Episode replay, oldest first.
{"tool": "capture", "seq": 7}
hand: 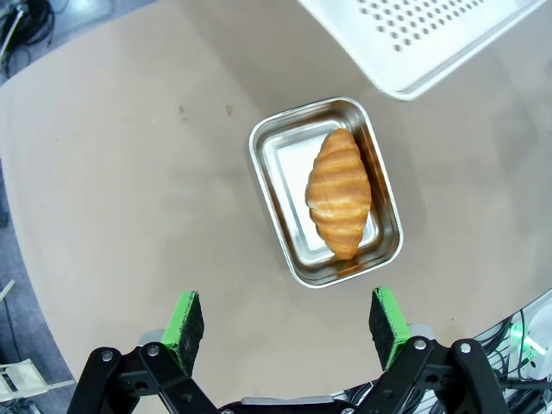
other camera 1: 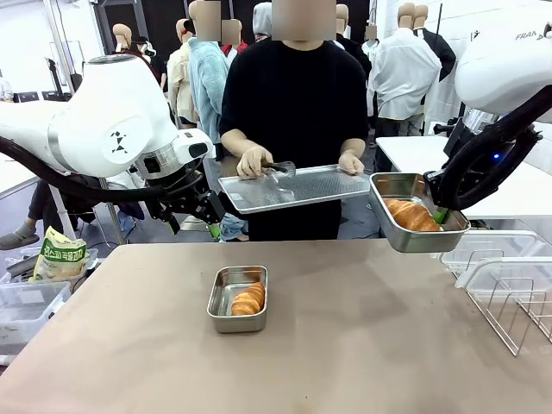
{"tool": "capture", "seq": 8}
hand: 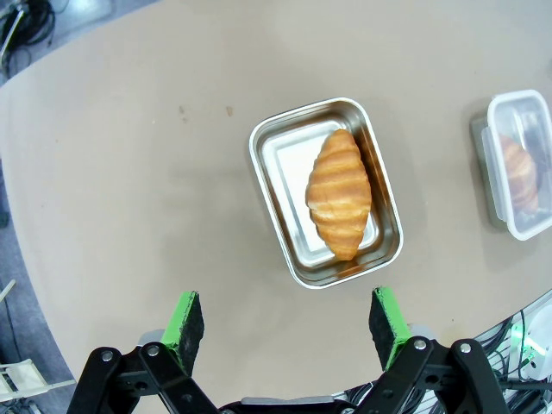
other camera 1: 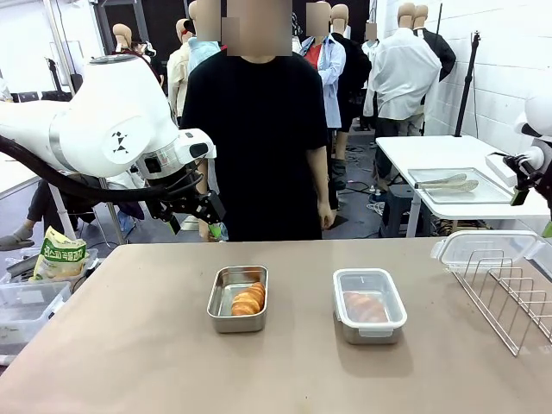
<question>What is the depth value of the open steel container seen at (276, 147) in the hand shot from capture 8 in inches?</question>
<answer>14.0 in</answer>
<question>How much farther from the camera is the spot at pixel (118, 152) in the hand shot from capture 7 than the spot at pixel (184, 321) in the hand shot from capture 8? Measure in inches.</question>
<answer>9.5 in</answer>
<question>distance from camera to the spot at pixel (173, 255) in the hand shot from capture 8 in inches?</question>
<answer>14.5 in</answer>
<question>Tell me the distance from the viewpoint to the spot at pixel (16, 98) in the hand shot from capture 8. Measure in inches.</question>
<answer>13.3 in</answer>
